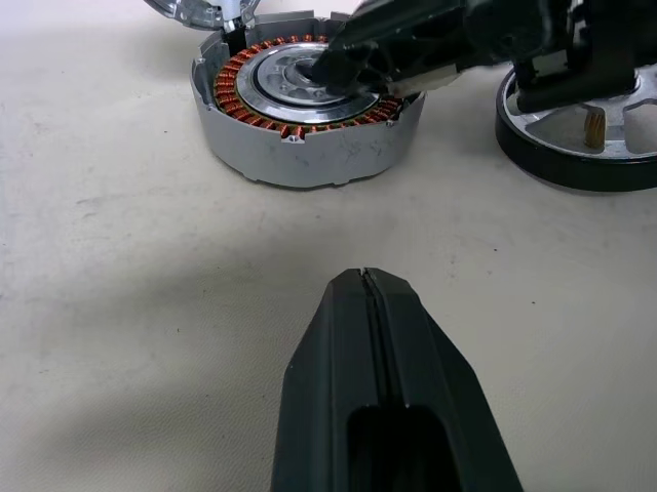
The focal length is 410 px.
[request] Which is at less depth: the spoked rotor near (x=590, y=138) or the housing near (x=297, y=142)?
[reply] The housing is the nearer one.
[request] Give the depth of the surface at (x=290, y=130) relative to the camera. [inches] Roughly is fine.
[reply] Its depth is about 6 inches.
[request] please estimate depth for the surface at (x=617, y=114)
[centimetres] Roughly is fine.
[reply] About 15 centimetres from the camera.
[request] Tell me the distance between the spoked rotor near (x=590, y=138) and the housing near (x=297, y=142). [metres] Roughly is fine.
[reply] I get 0.12 metres.
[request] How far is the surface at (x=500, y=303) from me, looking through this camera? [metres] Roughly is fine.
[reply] Roughly 0.13 metres from the viewpoint.
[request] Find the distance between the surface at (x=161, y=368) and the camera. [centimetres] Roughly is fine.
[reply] It's 11 centimetres away.
